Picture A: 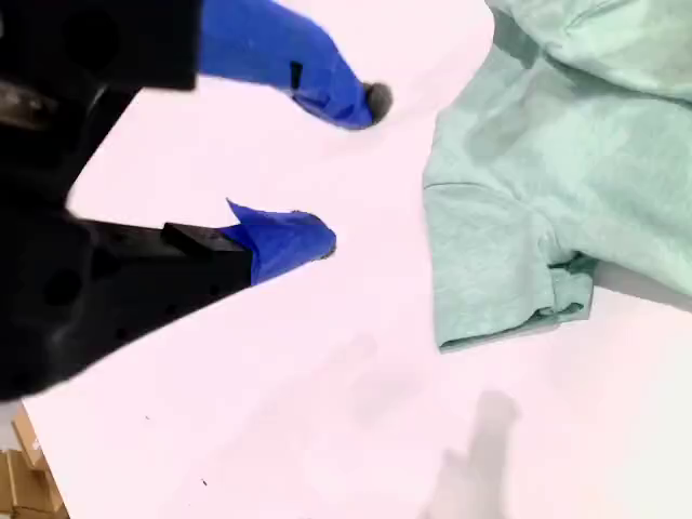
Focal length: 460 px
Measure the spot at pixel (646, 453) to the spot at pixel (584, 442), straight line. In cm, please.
1.5 centimeters
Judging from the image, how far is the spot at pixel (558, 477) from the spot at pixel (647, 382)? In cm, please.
3.9 centimeters
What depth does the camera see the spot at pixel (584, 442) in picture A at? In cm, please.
13.4 centimeters
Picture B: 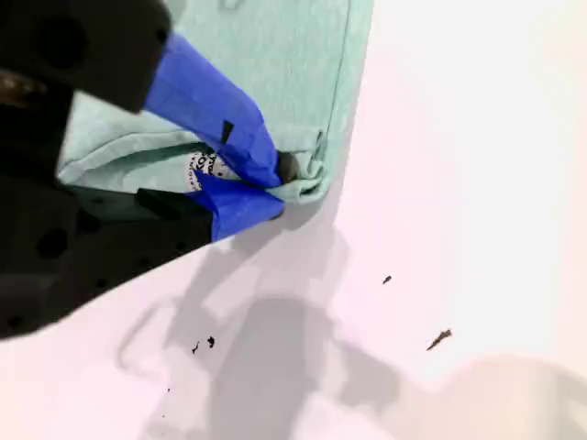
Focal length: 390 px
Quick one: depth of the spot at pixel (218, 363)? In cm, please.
12.0 centimeters
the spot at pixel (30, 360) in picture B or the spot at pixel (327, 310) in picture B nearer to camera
the spot at pixel (327, 310) in picture B
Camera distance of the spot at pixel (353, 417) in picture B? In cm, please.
10.1 centimeters
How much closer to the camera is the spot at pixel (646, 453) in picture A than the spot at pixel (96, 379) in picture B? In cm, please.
2.0 centimeters
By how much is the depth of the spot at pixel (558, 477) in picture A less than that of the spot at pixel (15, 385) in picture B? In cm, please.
3.2 centimeters
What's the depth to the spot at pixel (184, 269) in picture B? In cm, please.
13.3 centimeters
